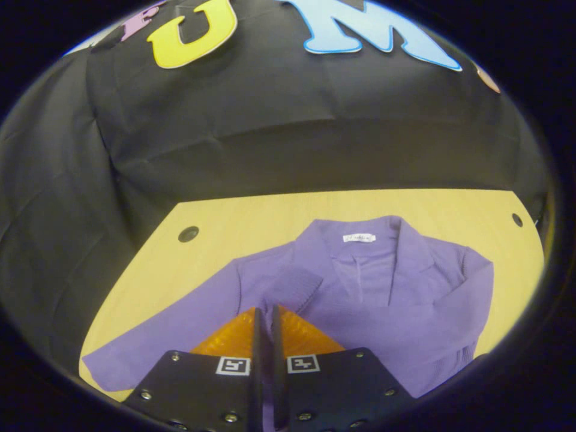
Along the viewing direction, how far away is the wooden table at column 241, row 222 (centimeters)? Looks like 39.0 cm.
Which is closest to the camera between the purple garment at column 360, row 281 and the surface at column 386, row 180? Pretty sure it's the purple garment at column 360, row 281.
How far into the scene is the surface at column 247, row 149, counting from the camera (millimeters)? It's 400 mm away.
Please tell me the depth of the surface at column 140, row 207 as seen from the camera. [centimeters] 60.9 cm.
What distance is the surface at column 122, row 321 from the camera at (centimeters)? That's 19.0 cm.
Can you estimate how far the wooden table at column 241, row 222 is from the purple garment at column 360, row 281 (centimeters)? Just about 26.6 cm.
